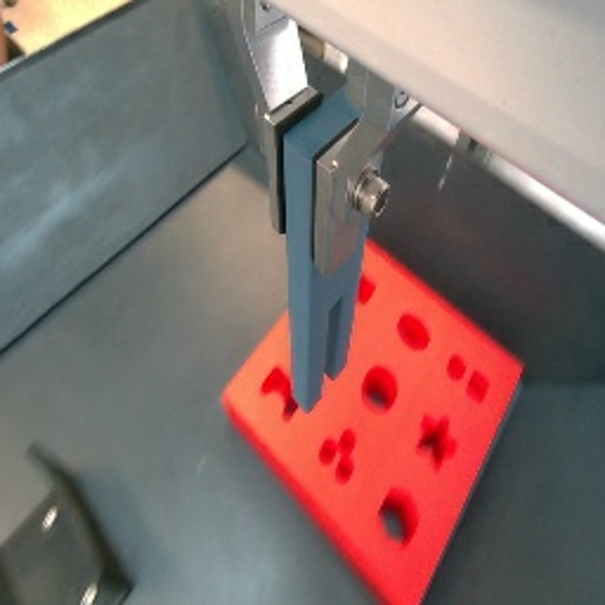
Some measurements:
### Distance from camera: which is greater, point (171, 568) or point (116, 391)?
Point (116, 391)

### Determine whether point (119, 41) is positioned farther from the camera than point (355, 376).
Yes

### Tell me how far into the scene point (601, 374) sits, measured from the camera. Report lengths in centimeters.
38.0 cm

### depth of point (197, 471)
Report lengths in centimeters.
40.0 cm

### Using depth, how far is point (601, 374) from point (355, 376) (centimeters)?
25.5 cm

### Distance of point (275, 145) from camera < 20 cm?
Yes

